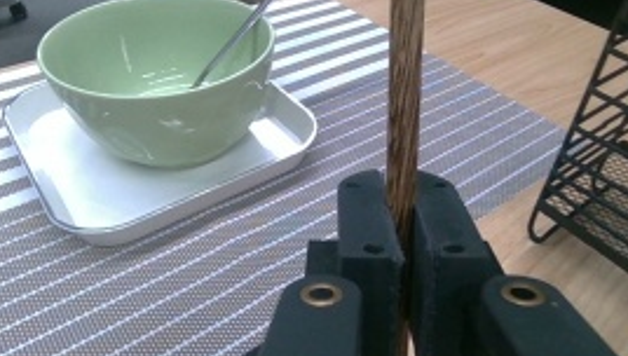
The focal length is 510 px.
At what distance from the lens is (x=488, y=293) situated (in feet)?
0.231

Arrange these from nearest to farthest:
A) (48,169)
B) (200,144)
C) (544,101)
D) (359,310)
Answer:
1. (359,310)
2. (200,144)
3. (48,169)
4. (544,101)

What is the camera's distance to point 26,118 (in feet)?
1.054

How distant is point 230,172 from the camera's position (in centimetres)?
29.4

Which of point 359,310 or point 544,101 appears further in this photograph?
point 544,101

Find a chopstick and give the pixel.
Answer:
[406,80]

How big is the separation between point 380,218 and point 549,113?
30.8 cm

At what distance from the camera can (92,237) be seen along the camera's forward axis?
0.799ft

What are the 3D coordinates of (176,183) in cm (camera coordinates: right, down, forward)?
(-7.5, 0.3, 28.6)

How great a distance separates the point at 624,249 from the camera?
0.815 ft

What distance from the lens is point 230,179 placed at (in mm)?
270

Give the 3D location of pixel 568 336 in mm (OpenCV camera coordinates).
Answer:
(31, 20, 61)

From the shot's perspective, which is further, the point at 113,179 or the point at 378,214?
the point at 113,179

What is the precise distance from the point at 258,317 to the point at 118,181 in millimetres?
120

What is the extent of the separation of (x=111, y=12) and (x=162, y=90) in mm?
53

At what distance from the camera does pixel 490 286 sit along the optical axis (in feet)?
0.236

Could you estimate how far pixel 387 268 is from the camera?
0.077 meters

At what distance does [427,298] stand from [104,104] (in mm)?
200
